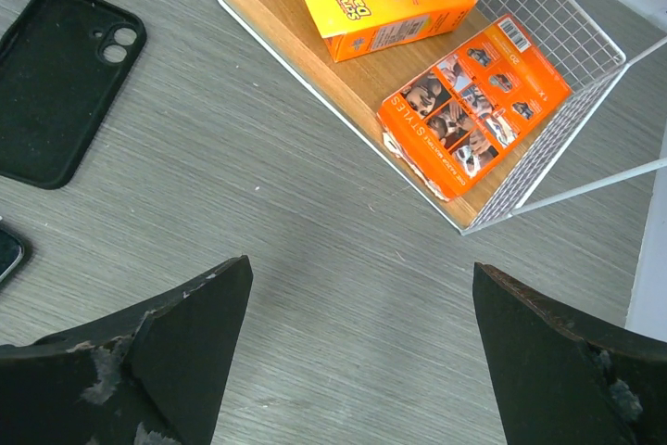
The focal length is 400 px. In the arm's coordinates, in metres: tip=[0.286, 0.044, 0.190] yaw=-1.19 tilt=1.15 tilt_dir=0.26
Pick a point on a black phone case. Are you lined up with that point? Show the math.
Black phone case: at (46, 85)
Where the gripper would land if lowered vertically: (304, 298)
Error right in the image ≈ -0.196 m
Error up in the image ≈ 0.150 m
Image right, in the arm's axes = (cos(yaw), sin(yaw)) = (cos(-1.19), sin(-1.19)) = (0.372, -0.928)
Image up, in the arm's axes = (-sin(yaw), cos(yaw)) = (0.928, 0.372)
Move = error right × image right + error up × image up = -0.196 × (0.372, -0.928) + 0.150 × (0.928, 0.372) = (0.066, 0.238) m
Goal = tip + move = (0.286, 0.044) + (0.066, 0.238) = (0.352, 0.282) m
Distance to move = √(0.066² + 0.238²) = 0.247 m
Lined up (within 0.02 m)? 0.247 ≥ 0.02, so no
